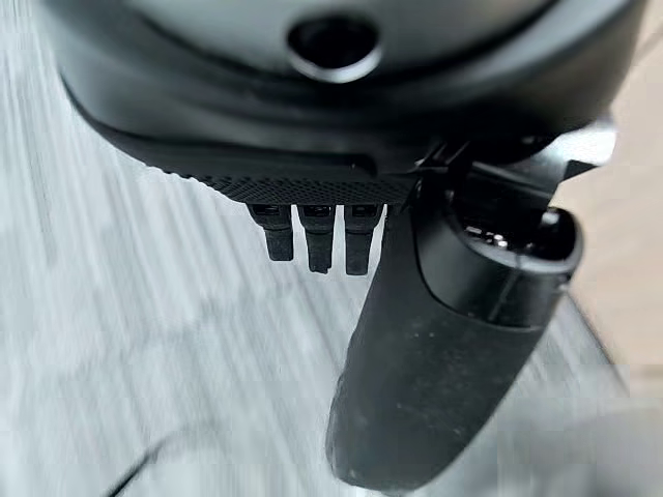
**Question:** Work out how much farther the point at (32, 147) lies from the camera than the point at (269, 414) does. Round it.
**Answer:** Roughly 14 cm

**Question:** Work out how much farther the point at (122, 333) lies from the camera than the point at (405, 474) does. Round it.
**Answer:** Roughly 51 cm

**Question:** Work out how much farther the point at (577, 416) lies from the camera than the point at (345, 401) does. Round it.
**Answer:** Roughly 50 cm

**Question:** What's the camera depth reading for the point at (54, 250)? Round it.
**Answer:** Roughly 64 cm

